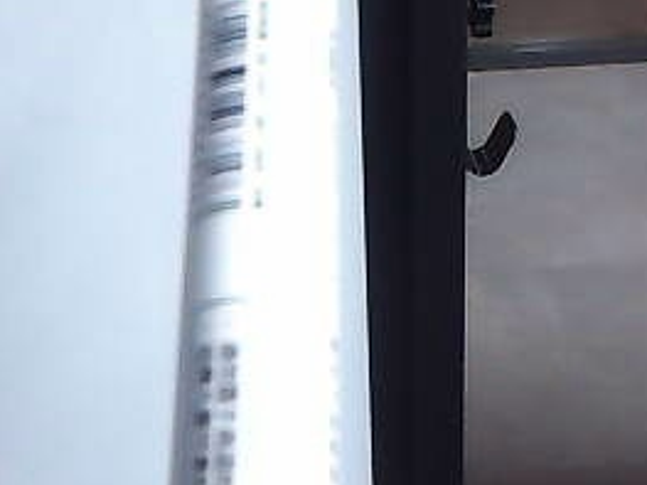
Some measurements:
Give the depth of pixel [129, 35] relative to the camera. Answer in cm. Leave out the unit.
39.3

Estimate the distance that separates the white marker pen at [247, 380] and pixel [15, 451]. Answer in cm. Leave out the unit.
39.4

For pixel [23, 141] and the white marker pen at [247, 380], whose distance to the camera is larger?
pixel [23, 141]

Which one's further back, pixel [244, 45] or pixel [15, 451]?
pixel [15, 451]

Which is the closer of the two, pixel [537, 50] or pixel [375, 11]?
pixel [375, 11]

Estimate the distance from the camera to pixel [170, 190]. Answer in cm. Leave out the unit.
42.0

